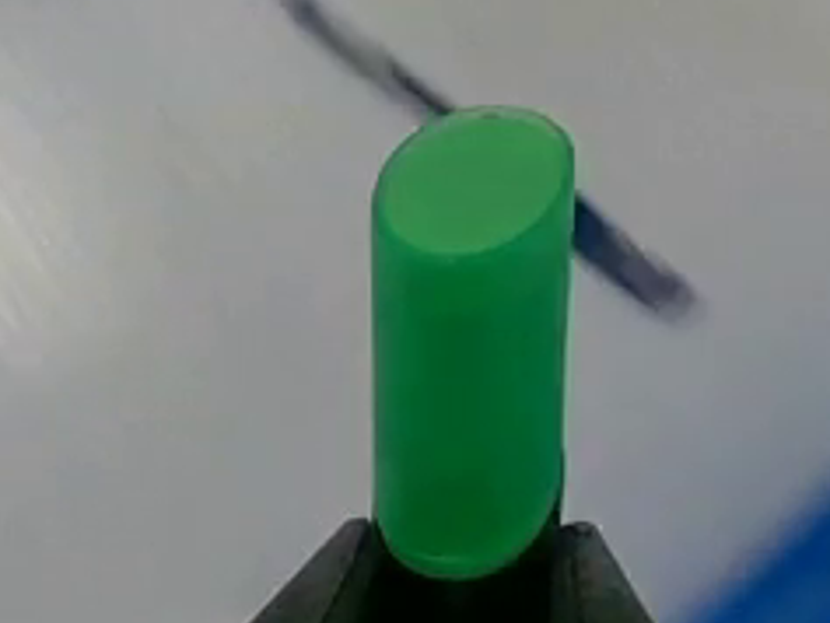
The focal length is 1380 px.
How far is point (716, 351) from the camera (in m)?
0.43
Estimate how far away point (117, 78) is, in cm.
37.1
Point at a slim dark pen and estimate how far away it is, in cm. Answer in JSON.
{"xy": [611, 253], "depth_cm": 41.8}
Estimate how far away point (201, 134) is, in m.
0.38
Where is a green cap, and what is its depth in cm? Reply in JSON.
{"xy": [478, 194], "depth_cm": 11.0}
